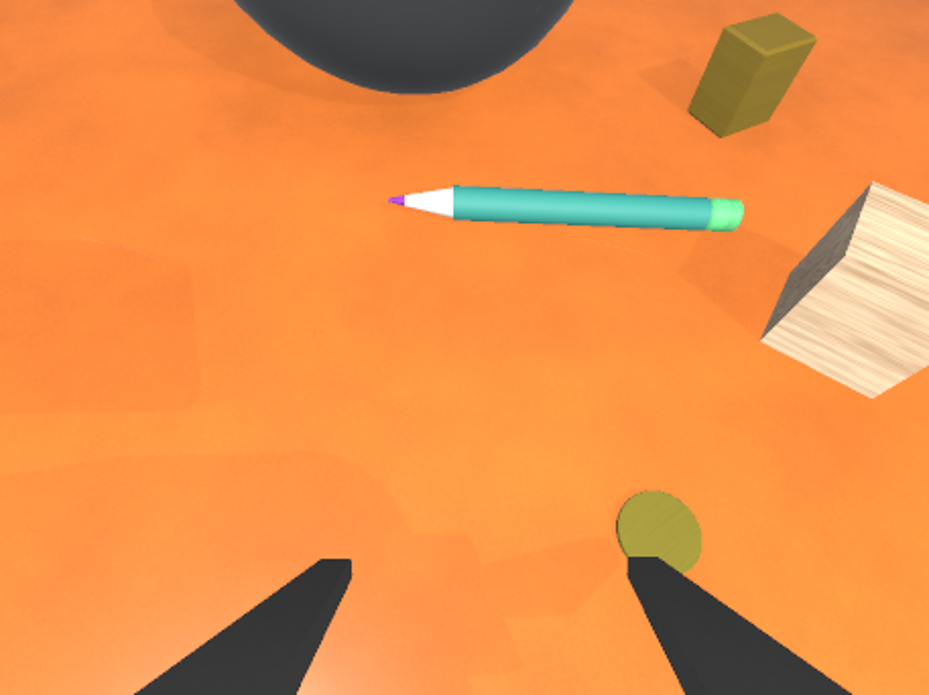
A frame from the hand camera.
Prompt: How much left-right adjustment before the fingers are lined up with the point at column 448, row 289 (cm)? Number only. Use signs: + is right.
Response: -1.3

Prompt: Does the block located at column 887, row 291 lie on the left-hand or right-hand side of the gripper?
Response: right

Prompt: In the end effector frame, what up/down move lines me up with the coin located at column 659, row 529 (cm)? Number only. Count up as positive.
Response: 0.3

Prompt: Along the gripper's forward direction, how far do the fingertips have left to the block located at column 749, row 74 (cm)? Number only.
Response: 10.7

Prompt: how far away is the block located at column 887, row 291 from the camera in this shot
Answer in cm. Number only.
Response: 11.9

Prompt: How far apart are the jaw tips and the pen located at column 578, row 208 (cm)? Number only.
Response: 12.0

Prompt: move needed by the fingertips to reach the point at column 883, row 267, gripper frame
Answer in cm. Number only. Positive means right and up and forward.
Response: (9.9, 6.7, 2.6)

